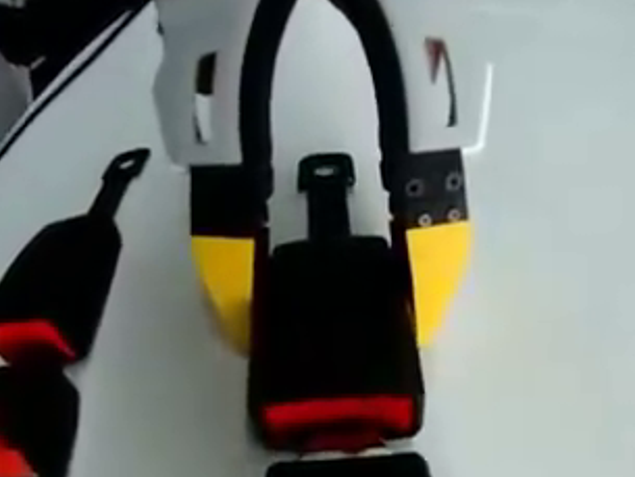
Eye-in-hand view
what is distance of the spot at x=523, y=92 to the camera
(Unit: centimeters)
30.1 cm.
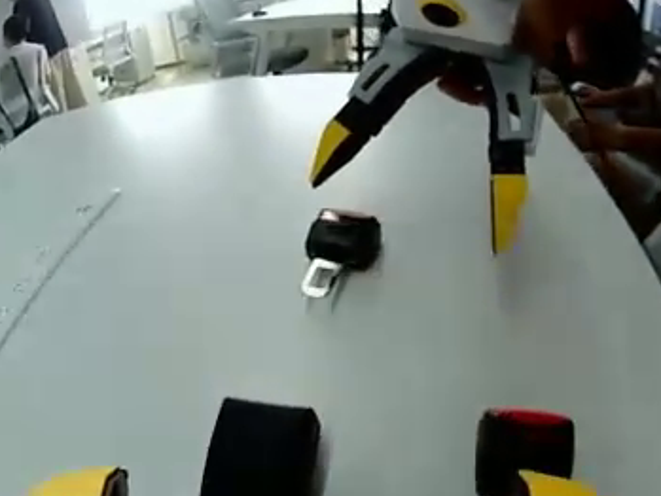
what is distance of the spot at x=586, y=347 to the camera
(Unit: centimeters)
22.8 cm.
